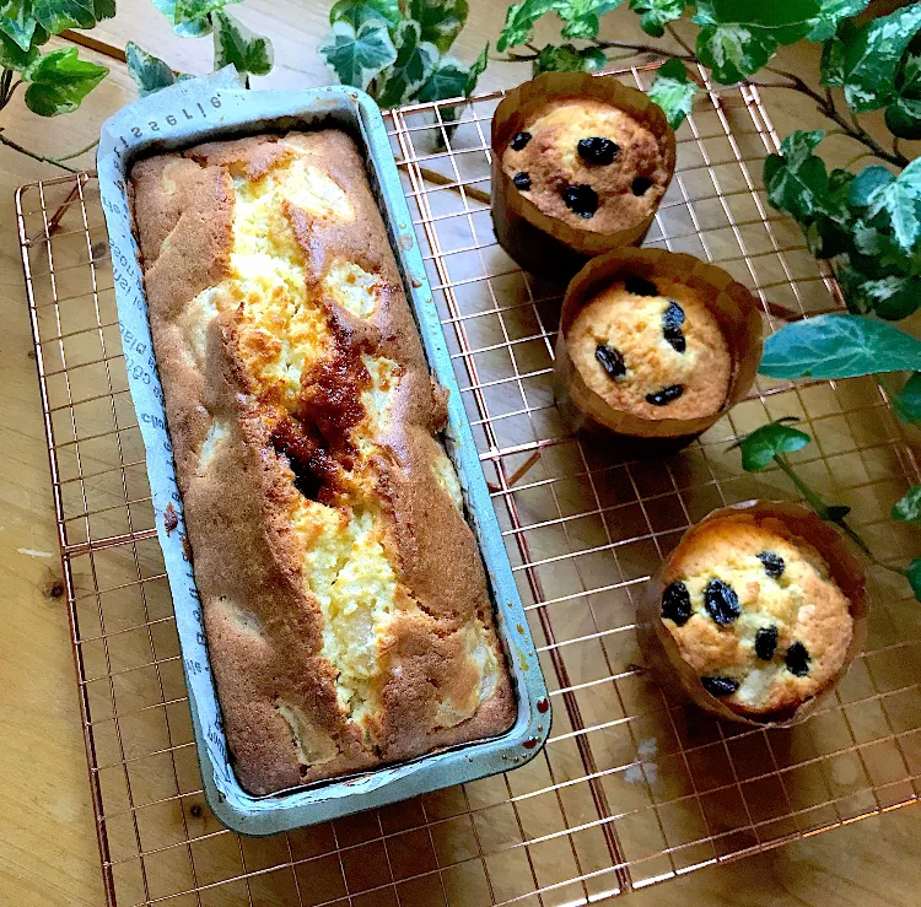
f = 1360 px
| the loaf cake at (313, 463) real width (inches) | 3.2 |
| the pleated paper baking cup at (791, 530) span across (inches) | 2.9 |
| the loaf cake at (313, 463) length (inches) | 7.9 |
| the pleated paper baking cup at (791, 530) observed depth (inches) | 18.7 |
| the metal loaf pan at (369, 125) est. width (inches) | 4.1 |
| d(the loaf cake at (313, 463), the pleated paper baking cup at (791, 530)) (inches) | 6.7 |
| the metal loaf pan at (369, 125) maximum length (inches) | 9.6 |
